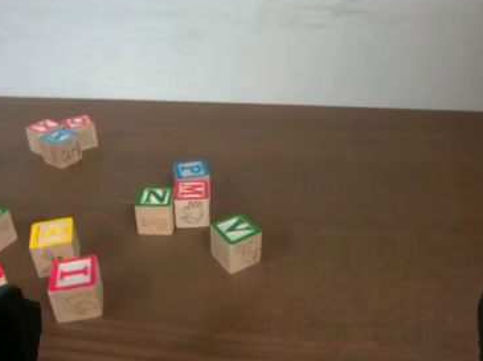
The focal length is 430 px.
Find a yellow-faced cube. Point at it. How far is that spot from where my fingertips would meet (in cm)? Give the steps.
Where the fingertips would meet: at (236, 312), depth ≈ 9.5 cm
Yellow-faced cube: at (53, 242), depth ≈ 31.8 cm
Ahead = object depth - fingertip depth = 31.8 - 9.5 = 22.3 cm
Right of the fingertips ≈ -13.6 cm
Down from the fingertips ≈ 3.0 cm
Distance = sqrt(ahead^2 + right^2 + down^2) = sqrt(22.3^2 + (-13.6)^2 + 3.0^2) = 26.3 cm
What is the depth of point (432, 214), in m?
0.401
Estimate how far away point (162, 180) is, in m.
0.448
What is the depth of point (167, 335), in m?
0.285
